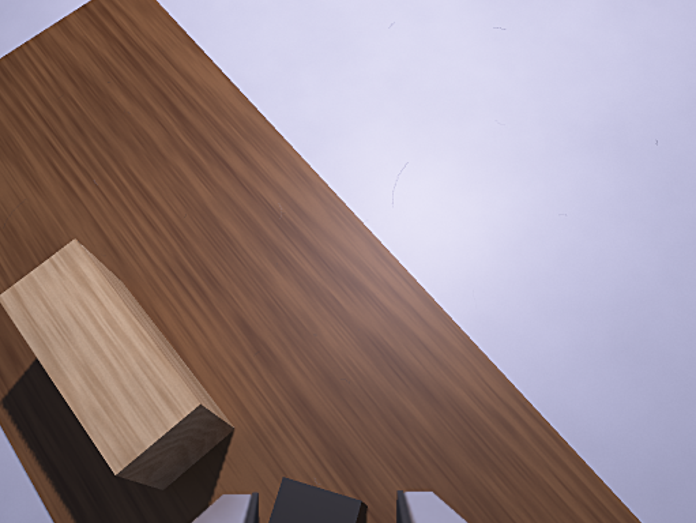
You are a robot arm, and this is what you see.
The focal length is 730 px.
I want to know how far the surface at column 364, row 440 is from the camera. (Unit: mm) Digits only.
351
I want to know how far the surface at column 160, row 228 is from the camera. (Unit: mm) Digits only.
410
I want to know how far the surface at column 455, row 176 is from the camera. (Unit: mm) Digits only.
403
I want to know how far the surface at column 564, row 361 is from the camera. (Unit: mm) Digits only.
356
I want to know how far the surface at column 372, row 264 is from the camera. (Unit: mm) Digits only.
387
